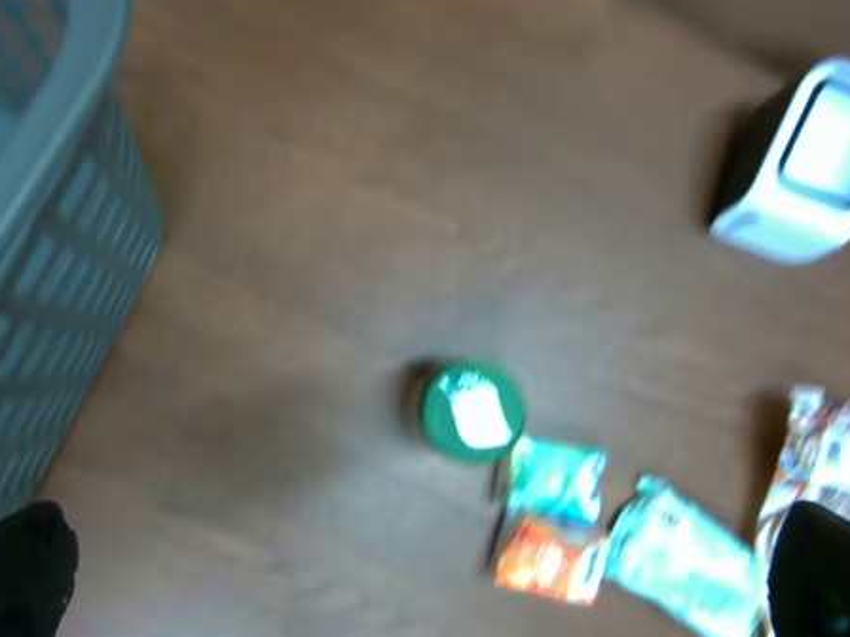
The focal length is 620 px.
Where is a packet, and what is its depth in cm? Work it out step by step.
Location: (682, 562)
Endpoints: (664, 607), (720, 526)
Apparent size = sqrt((720 - 664)^2 + (607 - 526)^2) = 98 px
Physical size: about 7.3 cm
Depth = focal length * physical size / apparent size = 620 * 7.3 / 98 = 46.2 cm
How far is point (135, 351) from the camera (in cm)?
44.8
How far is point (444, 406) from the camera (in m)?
0.378
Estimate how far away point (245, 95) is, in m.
0.480
